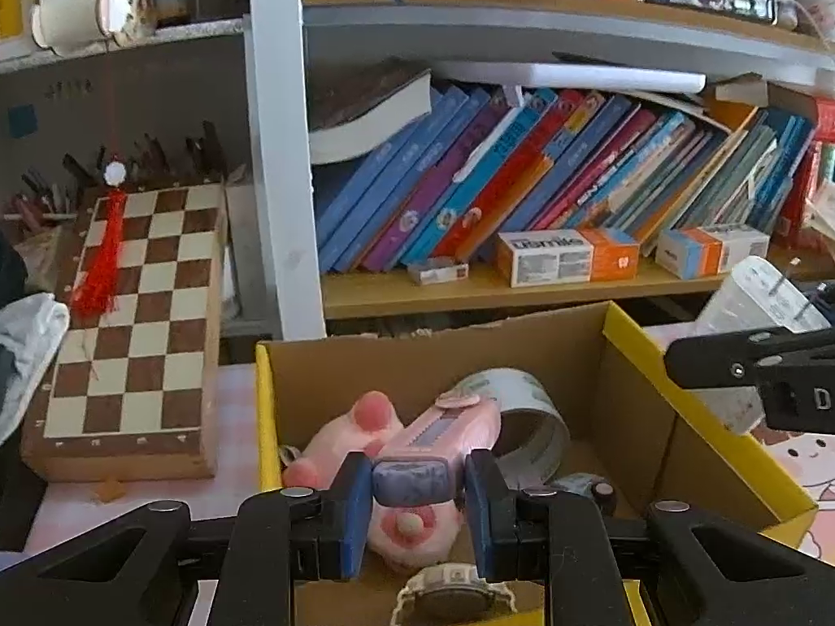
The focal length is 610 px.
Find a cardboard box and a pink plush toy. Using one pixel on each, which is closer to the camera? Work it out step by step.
Cardboard box: pixel (528, 258), depth: about 59.3 cm
Pink plush toy: pixel (370, 423), depth: about 34.6 cm
Depths: 34.6 < 59.3
Answer: pink plush toy
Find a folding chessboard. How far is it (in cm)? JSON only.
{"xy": [126, 401], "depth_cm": 39.4}
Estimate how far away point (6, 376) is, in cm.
38.0
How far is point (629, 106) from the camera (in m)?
0.599
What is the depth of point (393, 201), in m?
0.603
